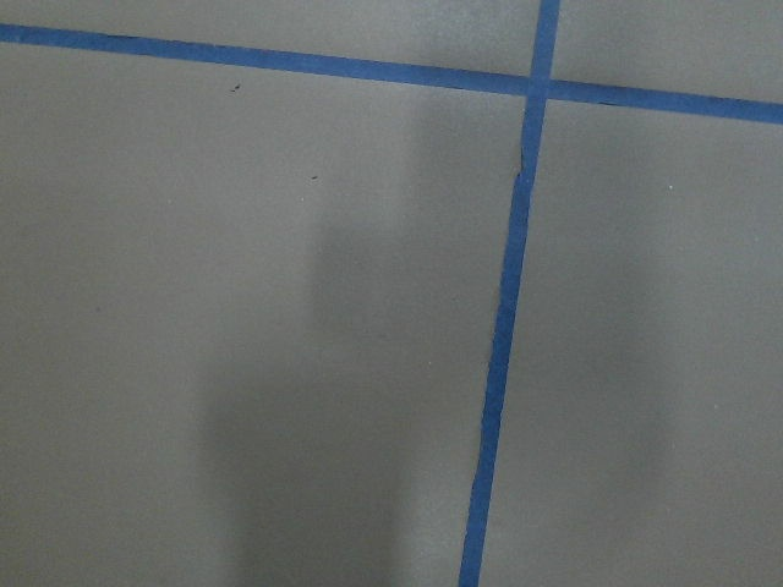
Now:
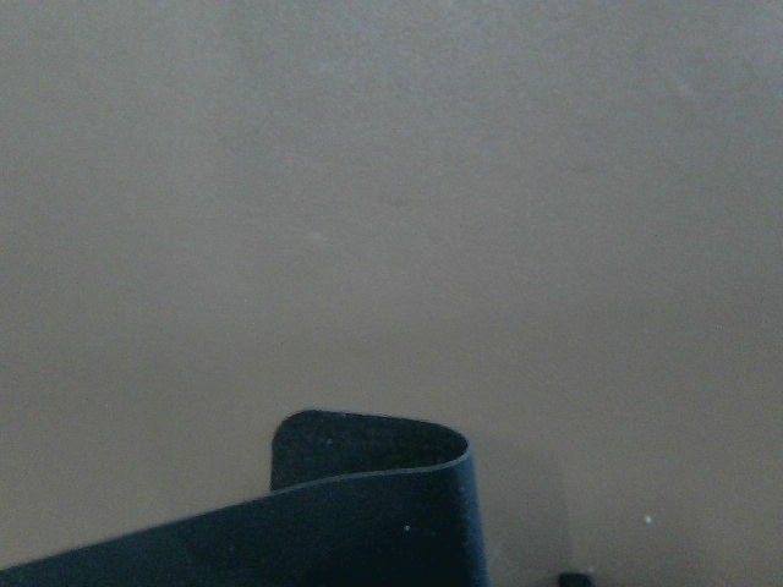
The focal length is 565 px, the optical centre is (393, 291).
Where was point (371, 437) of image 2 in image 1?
out of view
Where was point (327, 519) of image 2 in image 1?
out of view
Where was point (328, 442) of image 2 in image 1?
out of view
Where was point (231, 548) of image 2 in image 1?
out of view
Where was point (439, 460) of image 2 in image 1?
out of view
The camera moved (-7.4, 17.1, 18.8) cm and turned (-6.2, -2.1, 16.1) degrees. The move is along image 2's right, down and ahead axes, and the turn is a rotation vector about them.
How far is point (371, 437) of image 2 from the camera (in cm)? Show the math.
Match in image 1: out of view, so can't triangulate
Depth ≈ 15.5 cm
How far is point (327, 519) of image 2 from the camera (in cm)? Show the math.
Match in image 1: out of view, so can't triangulate
Depth ≈ 14.3 cm
